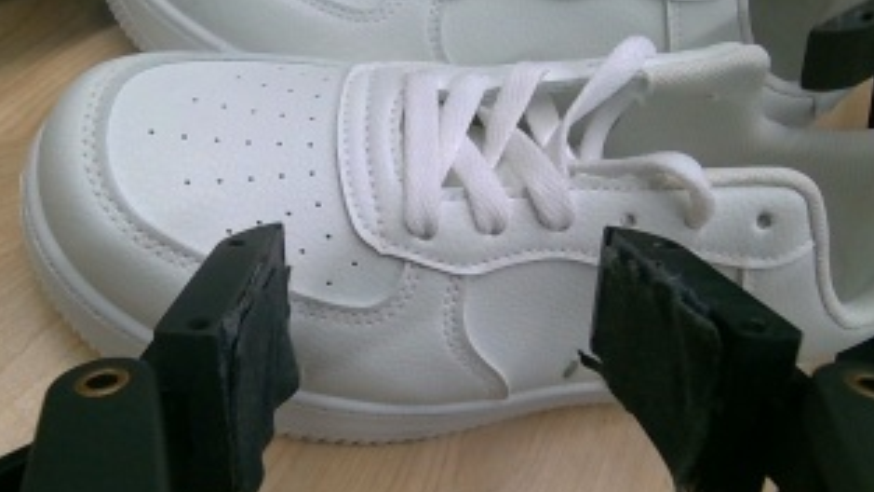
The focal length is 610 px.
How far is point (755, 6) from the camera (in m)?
0.223
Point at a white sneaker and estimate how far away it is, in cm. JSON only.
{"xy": [445, 177], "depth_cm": 14.7}
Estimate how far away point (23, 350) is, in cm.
16.2
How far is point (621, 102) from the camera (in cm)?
15.8
